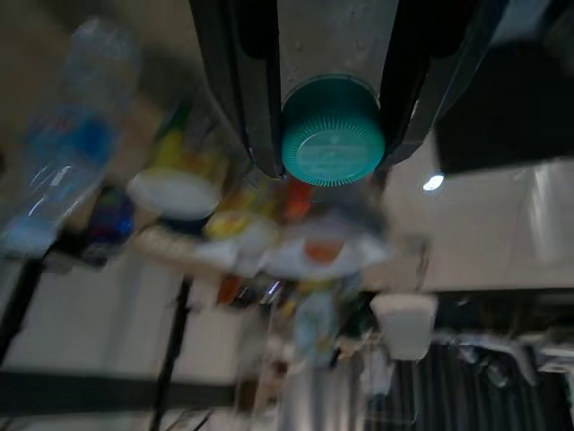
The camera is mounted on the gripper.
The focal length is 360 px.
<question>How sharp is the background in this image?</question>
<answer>Very blurry</answer>
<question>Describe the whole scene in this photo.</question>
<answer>Two dark gripper jaws reach in from the top, on either side of something with a ridged round end. Behind them is a blurry, cluttered indoor space, with a clear plastic bottle on the left and a jumble of colourful items near the middle. The view looks tilted or upside down, with a bright spot of light on the right.</answer>
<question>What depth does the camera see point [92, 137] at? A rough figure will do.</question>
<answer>11 in.</answer>
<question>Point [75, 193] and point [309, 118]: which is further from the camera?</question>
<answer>Point [75, 193].</answer>
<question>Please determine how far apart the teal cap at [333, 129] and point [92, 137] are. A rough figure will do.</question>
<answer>10 in.</answer>
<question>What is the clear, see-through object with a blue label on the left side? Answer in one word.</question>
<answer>Bottle</answer>
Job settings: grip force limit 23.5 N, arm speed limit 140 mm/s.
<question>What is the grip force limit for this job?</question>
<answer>23.5 N</answer>
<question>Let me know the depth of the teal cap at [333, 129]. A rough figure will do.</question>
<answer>3 in.</answer>
